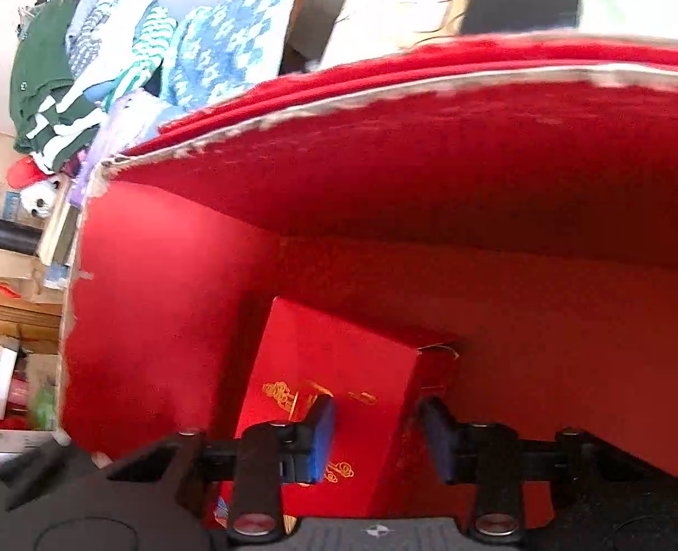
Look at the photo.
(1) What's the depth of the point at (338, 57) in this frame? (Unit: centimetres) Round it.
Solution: 27 cm
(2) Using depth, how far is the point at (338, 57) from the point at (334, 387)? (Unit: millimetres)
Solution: 231 mm
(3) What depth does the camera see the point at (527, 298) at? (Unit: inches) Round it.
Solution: 6 in
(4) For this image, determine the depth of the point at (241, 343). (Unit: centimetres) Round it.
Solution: 25 cm
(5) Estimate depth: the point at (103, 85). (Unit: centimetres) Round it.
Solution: 44 cm
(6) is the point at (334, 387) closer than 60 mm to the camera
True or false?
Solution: false
